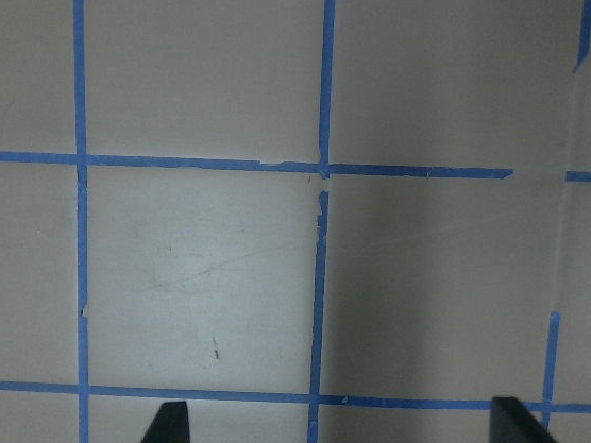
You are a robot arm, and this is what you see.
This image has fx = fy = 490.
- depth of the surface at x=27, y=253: 0.498 m
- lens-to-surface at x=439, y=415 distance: 0.507 m
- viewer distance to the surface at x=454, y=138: 0.479 m
